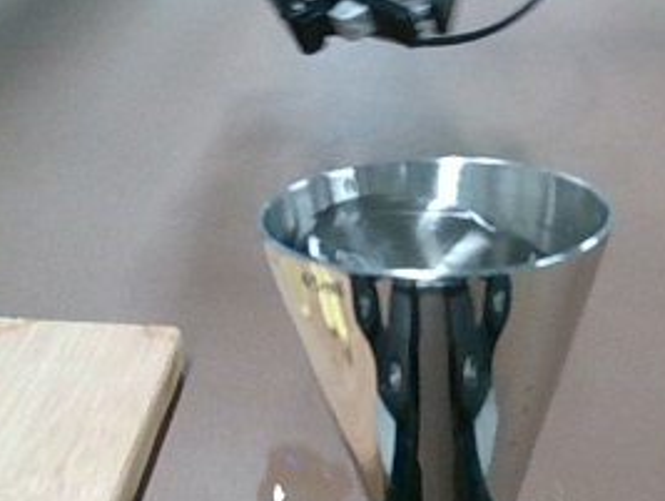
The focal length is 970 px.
What distance is the spot at pixel (240,105) from the camera at? Depth: 67.7 cm.
Determine whether the spot at pixel (3,442) is positioned farther from the camera than the spot at pixel (631,228). No
how far apart the spot at pixel (240,105) and the spot at pixel (354,494) It comes to 38.8 cm.
